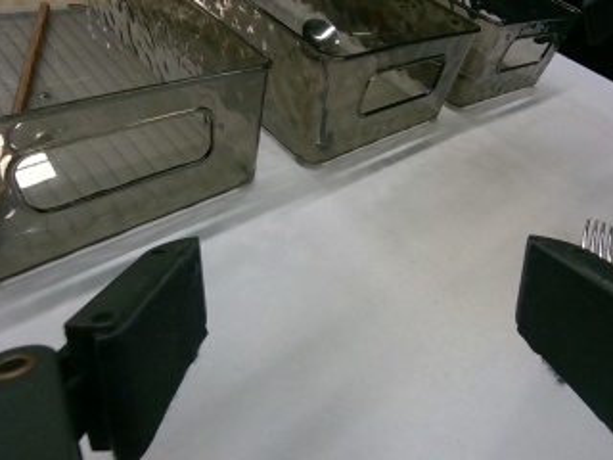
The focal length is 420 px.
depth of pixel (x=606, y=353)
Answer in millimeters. 70 millimeters
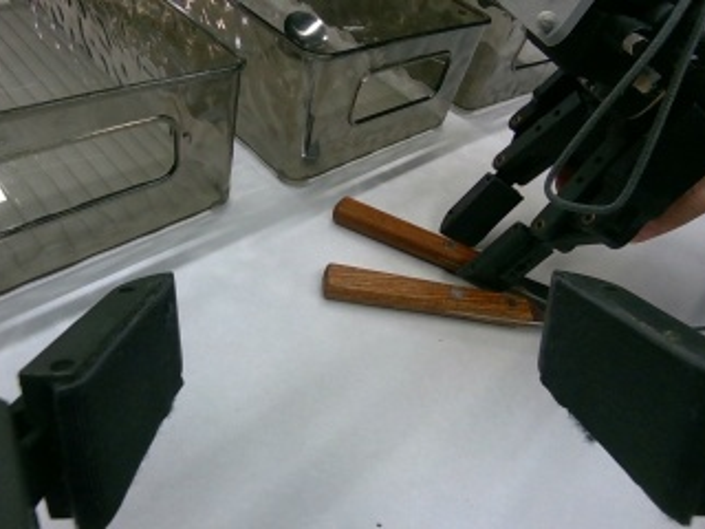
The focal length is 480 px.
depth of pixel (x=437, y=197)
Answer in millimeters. 295 millimeters
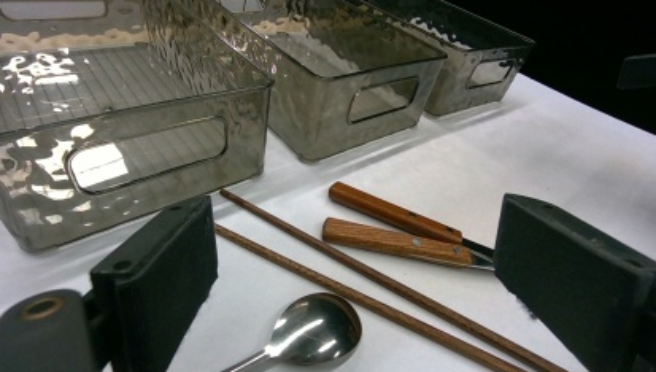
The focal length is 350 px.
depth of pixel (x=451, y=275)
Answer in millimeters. 226 millimeters
